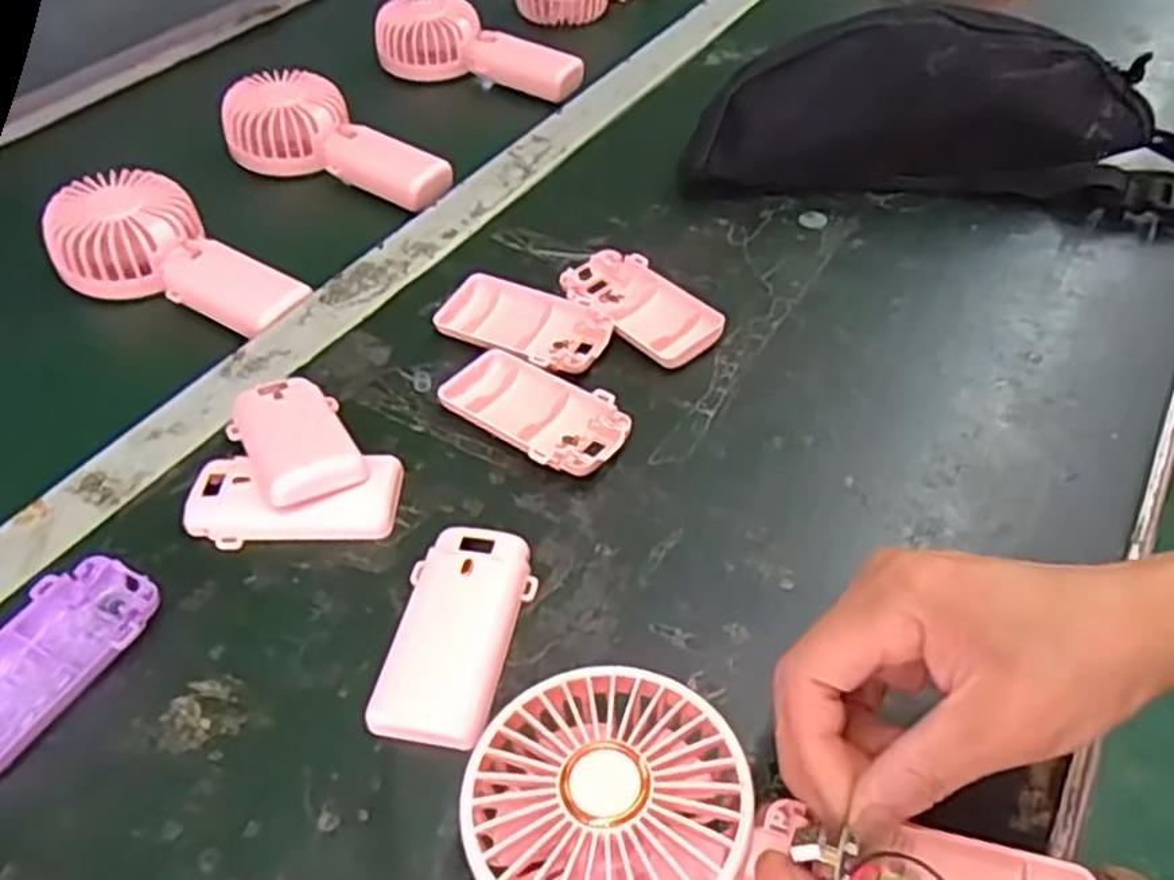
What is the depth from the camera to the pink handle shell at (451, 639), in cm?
35.5
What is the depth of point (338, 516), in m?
0.40
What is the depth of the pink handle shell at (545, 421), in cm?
44.0
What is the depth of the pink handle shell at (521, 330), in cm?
48.7
